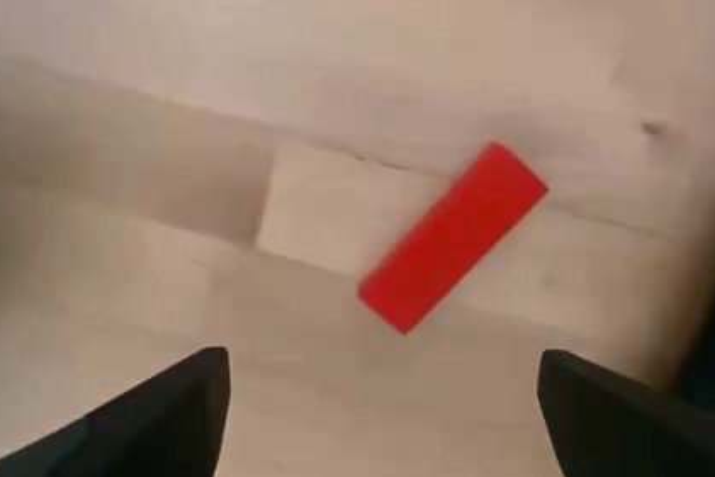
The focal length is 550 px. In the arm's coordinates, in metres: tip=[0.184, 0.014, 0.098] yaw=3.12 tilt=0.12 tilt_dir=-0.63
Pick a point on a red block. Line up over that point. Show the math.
Red block: at (454, 236)
Where the gripper would land: (394, 243)
Error right in the image ≈ 0.022 m
Error up in the image ≈ 0.004 m
Image right, in the arm's axes = (cos(yaw), sin(yaw)) = (cos(3.12), sin(3.12)) = (-1.000, 0.022)
Image up, in the arm's axes = (-sin(yaw), cos(yaw)) = (-0.022, -1.000)
Move = error right × image right + error up × image up = 0.022 × (-1.000, 0.022) + 0.004 × (-0.022, -1.000) = (-0.022, -0.004) m
New position = tip + move = (0.184, 0.014) + (-0.022, -0.004) = (0.162, 0.010) m
Length of the move = √((-0.022)² + (-0.004)²) = 0.022 m
Lined up before the move (within 0.02 m)? 0.022 ≥ 0.02, so no
